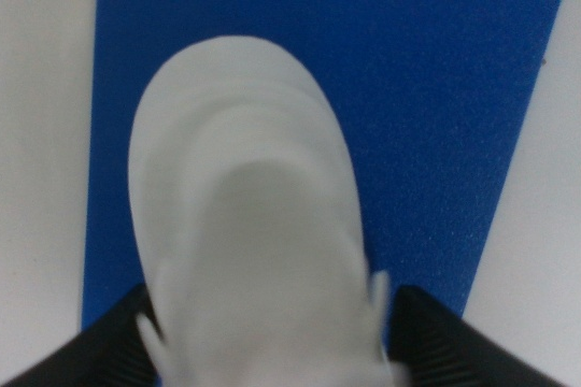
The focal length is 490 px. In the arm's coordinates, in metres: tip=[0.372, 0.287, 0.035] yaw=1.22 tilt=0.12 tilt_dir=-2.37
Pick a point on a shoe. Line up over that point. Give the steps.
Shoe: pixel (248, 216)
Spot straight below the gripper: (275, 316)
Error right in the image ≈ -0.007 m
Error up in the image ≈ 0.023 m
Image right, in the arm's axes = (cos(yaw), sin(yaw)) = (cos(1.22), sin(1.22)) = (0.344, 0.939)
Image up, in the arm's axes = (-sin(yaw), cos(yaw)) = (-0.939, 0.344)
Move = error right × image right + error up × image up = -0.007 × (0.344, 0.939) + 0.023 × (-0.939, 0.344) = (-0.024, 0.001) m
Goal = tip + move = (0.372, 0.287) + (-0.024, 0.001) = (0.348, 0.288) m
Distance to move = √((-0.024)² + 0.001²) = 0.024 m
Lined up to begin with (within 0.02 m)? 0.024 ≥ 0.02, so no
